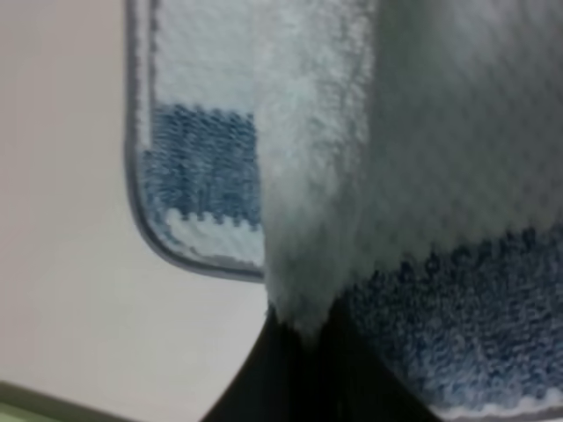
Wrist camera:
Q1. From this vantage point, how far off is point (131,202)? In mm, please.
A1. 234 mm

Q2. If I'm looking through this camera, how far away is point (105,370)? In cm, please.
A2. 25.9 cm

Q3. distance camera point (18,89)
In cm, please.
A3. 23.8 cm

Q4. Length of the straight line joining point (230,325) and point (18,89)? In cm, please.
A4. 14.0 cm

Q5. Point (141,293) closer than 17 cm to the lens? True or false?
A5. False

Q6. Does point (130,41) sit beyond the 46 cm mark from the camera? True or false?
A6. False

